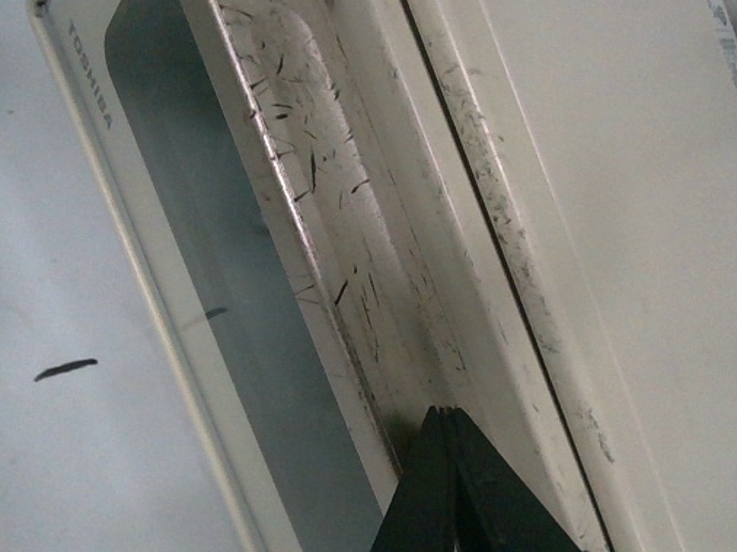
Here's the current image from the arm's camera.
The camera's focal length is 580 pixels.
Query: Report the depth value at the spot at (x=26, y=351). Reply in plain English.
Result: In this image, the depth of the spot at (x=26, y=351) is roughly 9.1 in.
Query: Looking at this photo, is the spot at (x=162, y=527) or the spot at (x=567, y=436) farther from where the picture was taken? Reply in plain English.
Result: Of the spot at (x=162, y=527) and the spot at (x=567, y=436), the one sitting further away is the spot at (x=162, y=527).
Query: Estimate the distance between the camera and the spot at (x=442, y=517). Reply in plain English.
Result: The spot at (x=442, y=517) lies at roughly 2.9 in from the camera.
